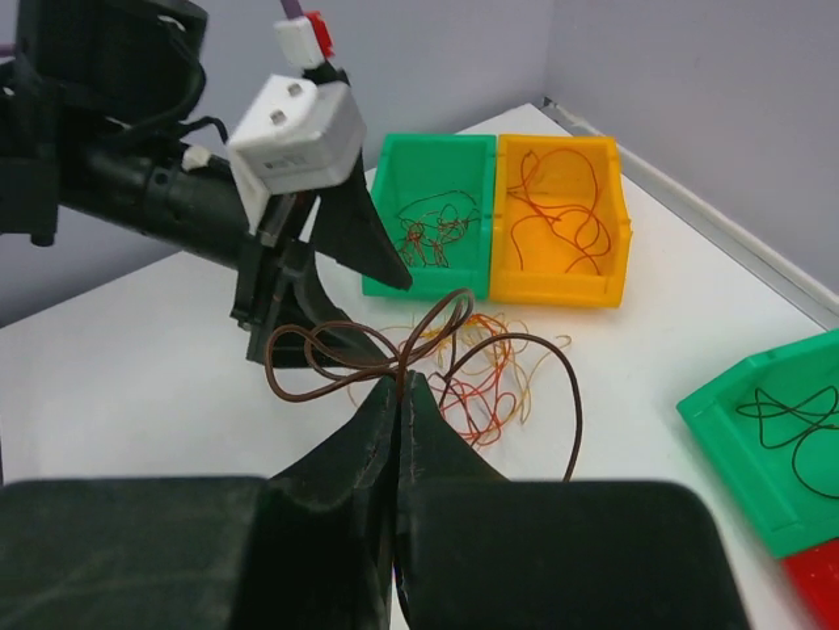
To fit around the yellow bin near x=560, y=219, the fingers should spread 12.1 cm.
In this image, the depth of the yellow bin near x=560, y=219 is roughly 56.6 cm.
